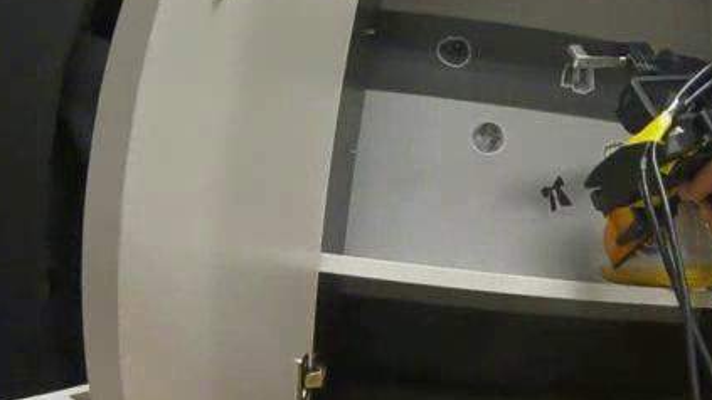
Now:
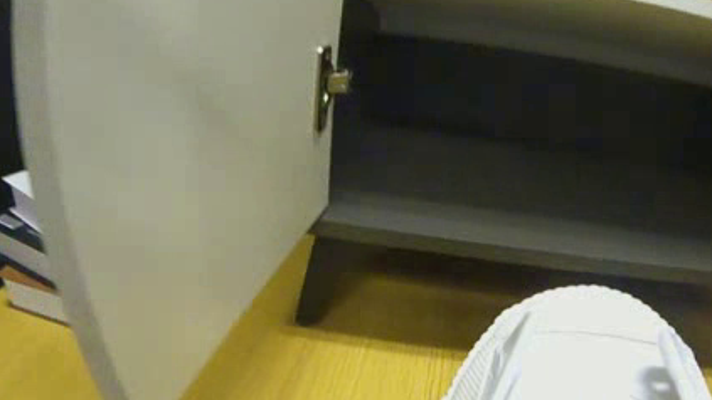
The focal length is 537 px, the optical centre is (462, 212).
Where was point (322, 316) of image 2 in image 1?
out of view
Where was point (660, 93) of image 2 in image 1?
[598, 329]
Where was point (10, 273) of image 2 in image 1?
out of view
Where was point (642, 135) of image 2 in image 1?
[583, 368]
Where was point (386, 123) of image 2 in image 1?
[349, 380]
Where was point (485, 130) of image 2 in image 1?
[439, 374]
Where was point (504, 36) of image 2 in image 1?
[453, 290]
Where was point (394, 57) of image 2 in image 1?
[353, 310]
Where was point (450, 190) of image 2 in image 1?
out of view
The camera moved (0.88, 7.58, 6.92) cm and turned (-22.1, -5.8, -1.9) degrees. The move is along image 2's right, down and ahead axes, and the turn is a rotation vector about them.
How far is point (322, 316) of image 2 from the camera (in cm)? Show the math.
Match in image 1: out of view, so can't triangulate
Depth ≈ 42.9 cm
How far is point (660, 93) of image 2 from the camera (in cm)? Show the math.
Match in image 1: (598, 329)
Lens distortion: too large to triangulate
Depth ≈ 56.3 cm
